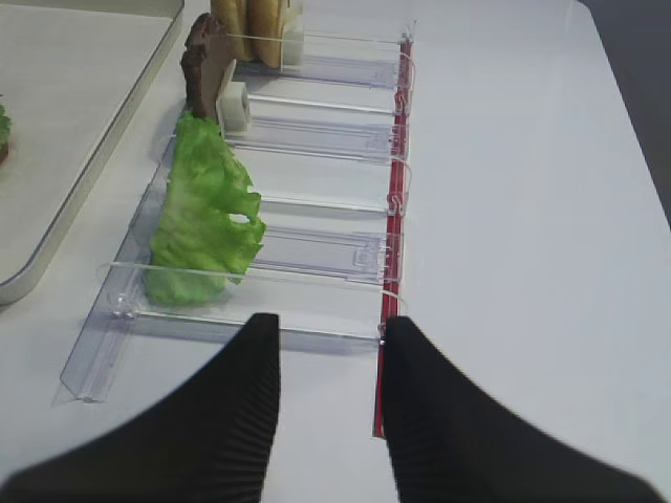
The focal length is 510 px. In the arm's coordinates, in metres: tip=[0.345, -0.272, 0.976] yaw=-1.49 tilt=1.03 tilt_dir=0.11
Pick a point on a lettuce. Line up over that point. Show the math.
Lettuce: pixel (200, 215)
Going straight down, the gripper lands at: (348, 495)
Error right in the picture: about -0.083 m
Error up in the picture: about 0.135 m
Picture right, in the arm's axes = (cos(yaw), sin(yaw)) = (cos(-1.49), sin(-1.49)) = (0.081, -0.997)
Picture up, in the arm's axes = (-sin(yaw), cos(yaw)) = (0.997, 0.081)
Move = error right * picture right + error up * picture up = -0.083 * (0.081, -0.997) + 0.135 * (0.997, 0.081) = (0.128, 0.094) m
Target = tip + move = (0.345, -0.272) + (0.128, 0.094) = (0.473, -0.178) m
Distance to move = sqrt(0.128^2 + 0.094^2) = 0.159 m
Lined up before the move (within 0.02 m)? 0.159 >= 0.02, so no
